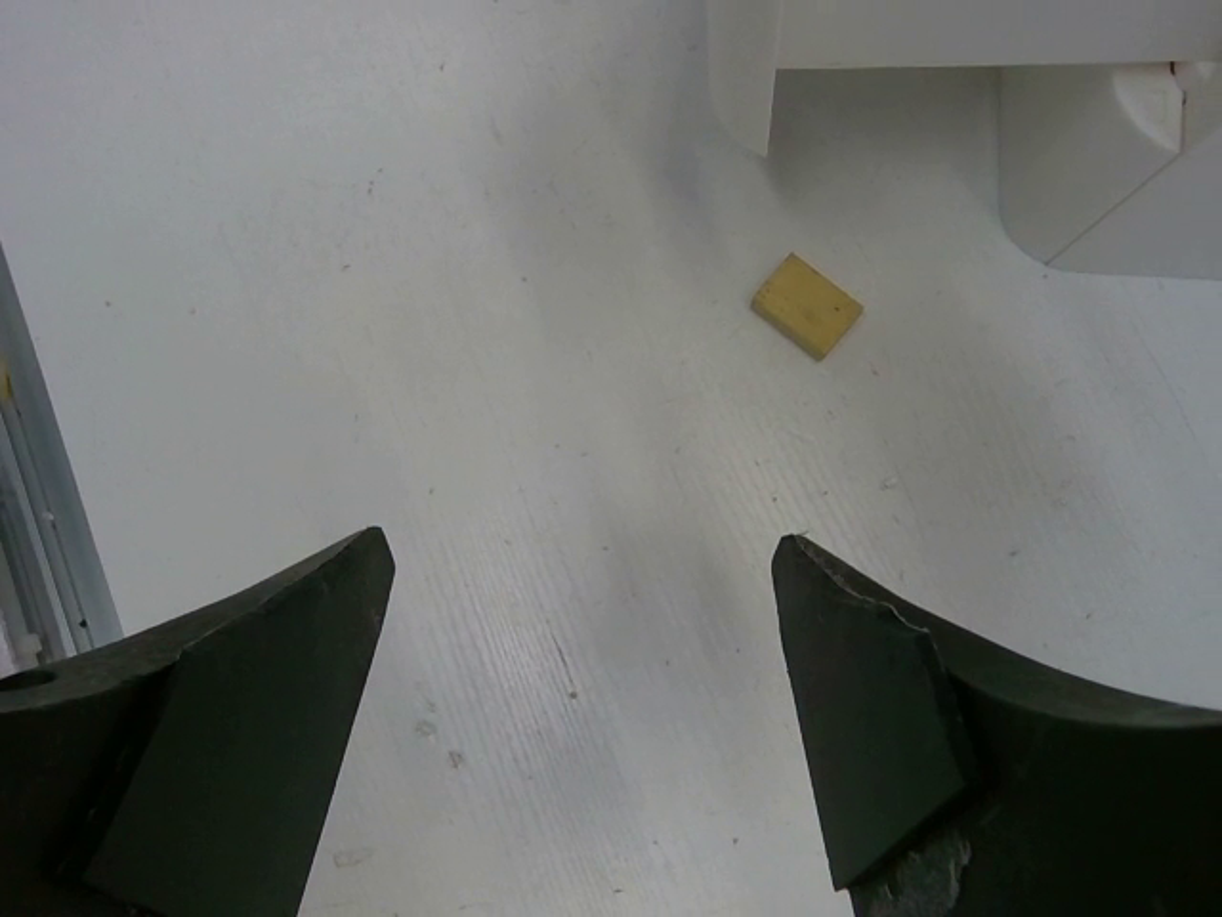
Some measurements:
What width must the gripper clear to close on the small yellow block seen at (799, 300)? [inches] 0.9 in
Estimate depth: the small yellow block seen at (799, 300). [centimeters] 25.8 cm
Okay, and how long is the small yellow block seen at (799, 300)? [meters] 0.032 m
